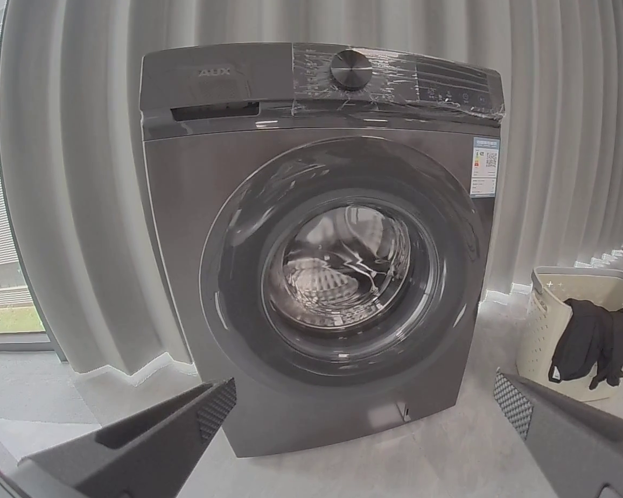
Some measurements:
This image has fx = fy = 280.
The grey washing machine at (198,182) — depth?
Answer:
The grey washing machine at (198,182) lies at roughly 38.1 cm from the camera.
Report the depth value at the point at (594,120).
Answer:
The point at (594,120) has a depth from the camera of 92.6 cm.
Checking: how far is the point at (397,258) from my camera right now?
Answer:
The depth of the point at (397,258) is 52.1 cm.
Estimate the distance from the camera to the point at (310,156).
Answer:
Looking through the camera, the point at (310,156) is about 35.5 cm away.
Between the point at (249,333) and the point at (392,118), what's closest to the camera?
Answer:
Out of the point at (249,333) and the point at (392,118), closest to the camera is the point at (392,118).
